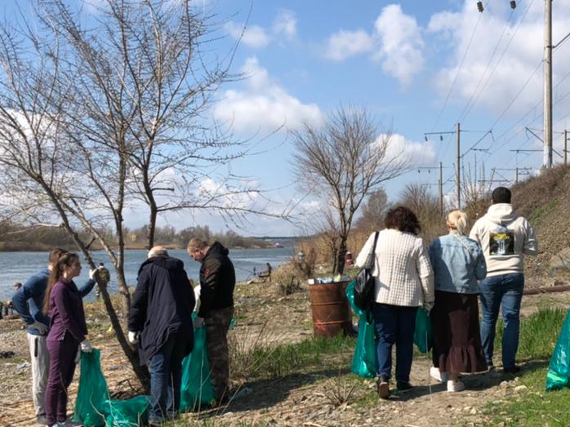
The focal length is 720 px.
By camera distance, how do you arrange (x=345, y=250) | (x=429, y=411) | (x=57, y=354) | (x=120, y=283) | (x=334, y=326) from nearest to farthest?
(x=429, y=411) → (x=57, y=354) → (x=120, y=283) → (x=334, y=326) → (x=345, y=250)

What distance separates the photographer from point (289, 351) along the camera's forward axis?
29.2ft

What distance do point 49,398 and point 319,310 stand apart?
13.6 ft

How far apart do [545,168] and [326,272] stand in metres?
10.0

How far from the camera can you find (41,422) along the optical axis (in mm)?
7872

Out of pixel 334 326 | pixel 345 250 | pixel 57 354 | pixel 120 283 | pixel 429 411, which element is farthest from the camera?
pixel 345 250

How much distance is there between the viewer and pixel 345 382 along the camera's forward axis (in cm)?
712

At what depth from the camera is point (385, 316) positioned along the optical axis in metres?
6.31

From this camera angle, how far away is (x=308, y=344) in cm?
949

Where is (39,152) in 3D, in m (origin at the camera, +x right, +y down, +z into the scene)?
(-2.51, -0.62, 7.60)

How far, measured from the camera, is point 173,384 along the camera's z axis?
6777mm

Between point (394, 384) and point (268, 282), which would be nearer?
point (394, 384)

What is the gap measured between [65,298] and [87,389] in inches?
38.3

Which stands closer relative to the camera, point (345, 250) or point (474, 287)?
point (474, 287)

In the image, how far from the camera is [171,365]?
6.69m

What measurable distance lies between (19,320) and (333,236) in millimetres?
10807

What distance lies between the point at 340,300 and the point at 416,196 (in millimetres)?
21932

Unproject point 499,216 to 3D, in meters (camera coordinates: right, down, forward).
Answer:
(2.02, 0.03, 6.70)

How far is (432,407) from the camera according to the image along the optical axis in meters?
6.02

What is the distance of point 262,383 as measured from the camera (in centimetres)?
812

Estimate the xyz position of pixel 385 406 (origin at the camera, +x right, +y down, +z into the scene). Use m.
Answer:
(0.88, 1.70, 6.20)

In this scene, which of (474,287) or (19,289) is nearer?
(474,287)

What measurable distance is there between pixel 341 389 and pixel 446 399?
1028 millimetres
